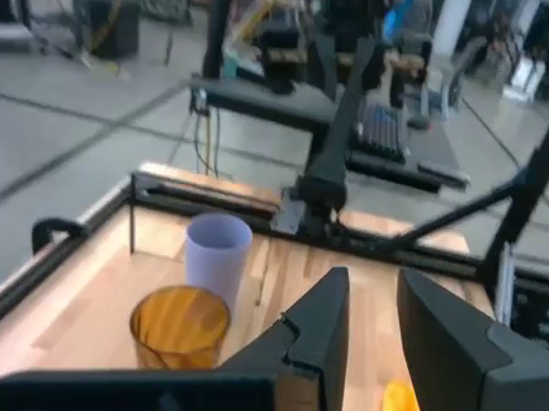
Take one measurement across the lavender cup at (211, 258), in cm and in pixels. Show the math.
Physical size ~ 7.0 cm
Opposite edges: (185, 251), (244, 267)
Apparent size = sqrt((244 - 185)**2 + (267 - 251)**2) = 61 px
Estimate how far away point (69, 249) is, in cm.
63.5
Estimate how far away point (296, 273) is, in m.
0.731
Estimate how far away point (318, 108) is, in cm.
111.6
